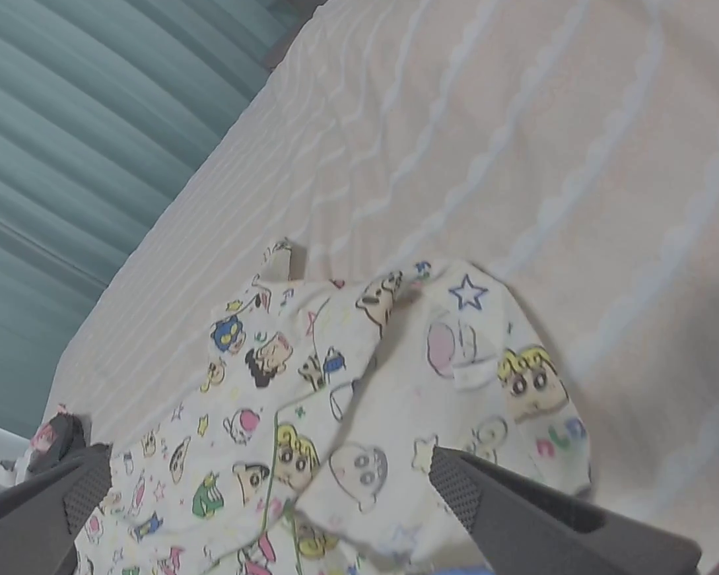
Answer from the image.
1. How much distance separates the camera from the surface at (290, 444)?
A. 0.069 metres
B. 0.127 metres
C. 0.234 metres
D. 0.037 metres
C
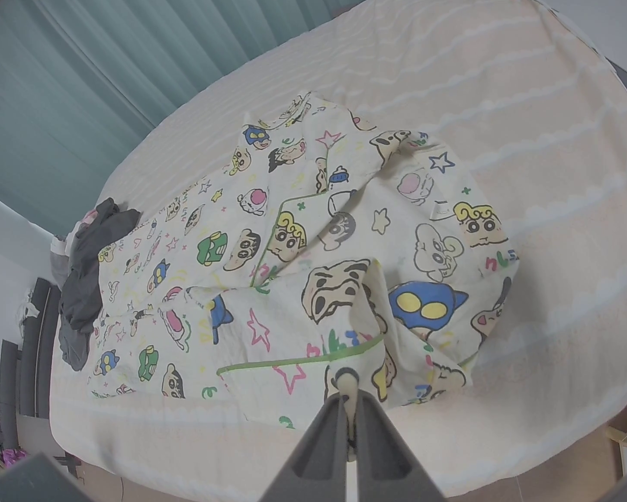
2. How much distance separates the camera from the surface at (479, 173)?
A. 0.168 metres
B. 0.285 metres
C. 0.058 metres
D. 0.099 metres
A
